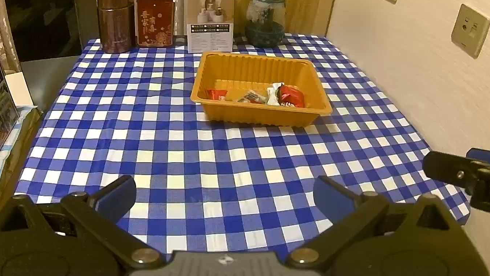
Would a gripper nudging the brown cylindrical tin at (115, 3) straight to the image's closest side edge push it right or left? Return JSON.
Answer: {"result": "left"}
A crop window starts centred on the image; to move it farther from the brown cylindrical tin at (115, 3), should it slide right or left? Return JSON.
Answer: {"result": "right"}
